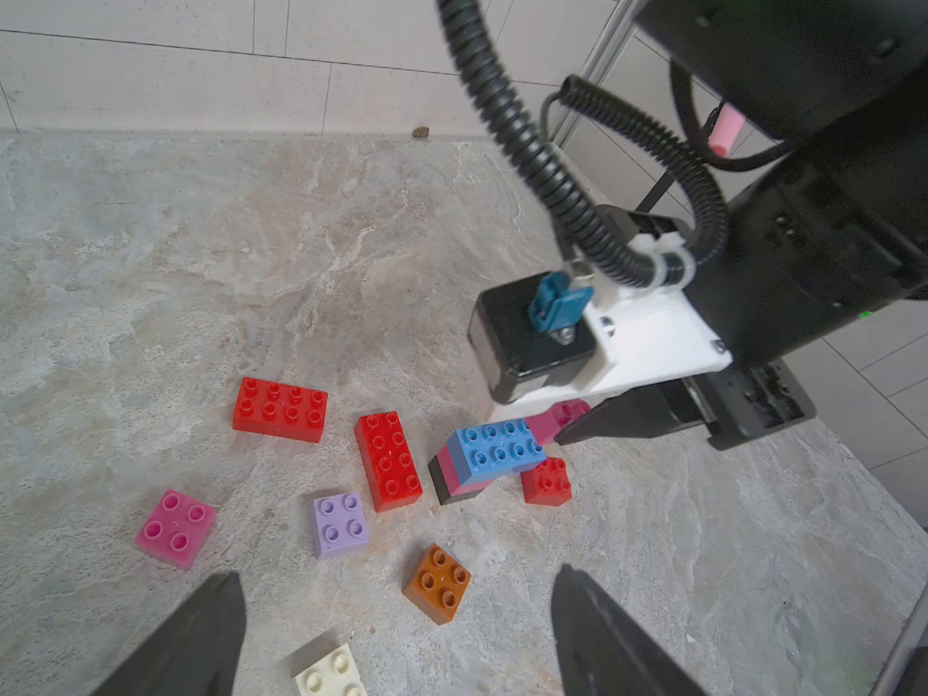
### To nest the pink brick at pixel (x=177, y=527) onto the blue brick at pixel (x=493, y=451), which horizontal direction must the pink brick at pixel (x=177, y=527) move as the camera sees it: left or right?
right

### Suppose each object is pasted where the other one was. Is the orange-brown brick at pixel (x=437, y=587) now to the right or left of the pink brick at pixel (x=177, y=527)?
left

